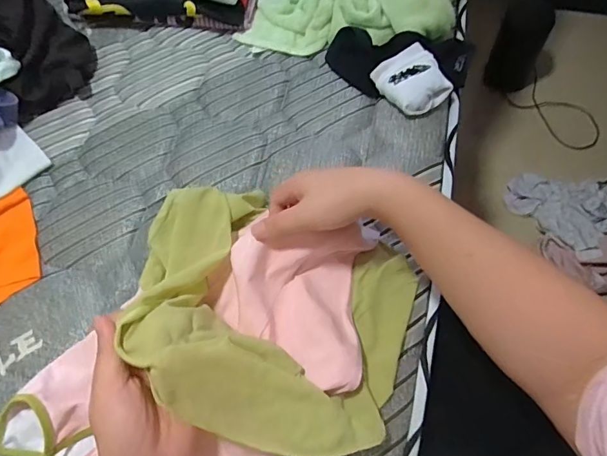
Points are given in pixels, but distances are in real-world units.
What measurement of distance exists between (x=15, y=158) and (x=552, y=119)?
1.267 metres

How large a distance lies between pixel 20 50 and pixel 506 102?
118.4cm

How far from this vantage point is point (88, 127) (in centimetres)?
61.4

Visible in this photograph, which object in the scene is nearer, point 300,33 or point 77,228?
point 77,228

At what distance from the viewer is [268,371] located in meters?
0.378

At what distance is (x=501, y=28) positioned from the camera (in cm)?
121.1

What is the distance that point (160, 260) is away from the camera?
1.574ft

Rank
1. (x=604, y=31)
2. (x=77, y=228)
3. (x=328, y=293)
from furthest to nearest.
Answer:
(x=604, y=31), (x=77, y=228), (x=328, y=293)

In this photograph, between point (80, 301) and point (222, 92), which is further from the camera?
point (222, 92)

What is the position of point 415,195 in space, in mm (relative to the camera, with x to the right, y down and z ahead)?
(95, -28, 376)

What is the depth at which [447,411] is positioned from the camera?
0.520 metres

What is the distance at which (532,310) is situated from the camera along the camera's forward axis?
34.6cm

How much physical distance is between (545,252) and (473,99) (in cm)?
55.4

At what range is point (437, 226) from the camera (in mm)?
374

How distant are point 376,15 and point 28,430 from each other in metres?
0.638

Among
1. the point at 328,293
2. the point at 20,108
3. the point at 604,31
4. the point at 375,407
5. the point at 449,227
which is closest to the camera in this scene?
the point at 449,227

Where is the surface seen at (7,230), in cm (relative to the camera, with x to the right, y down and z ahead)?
(-35.2, 0.3, 54.2)

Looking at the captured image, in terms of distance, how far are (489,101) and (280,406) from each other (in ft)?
3.964

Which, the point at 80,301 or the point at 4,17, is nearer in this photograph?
the point at 80,301

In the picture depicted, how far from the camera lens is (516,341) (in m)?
0.356

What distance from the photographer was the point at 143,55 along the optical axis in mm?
678

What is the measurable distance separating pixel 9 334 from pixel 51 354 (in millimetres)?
52

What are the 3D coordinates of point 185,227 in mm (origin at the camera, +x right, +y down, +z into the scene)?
(-128, -1, 489)
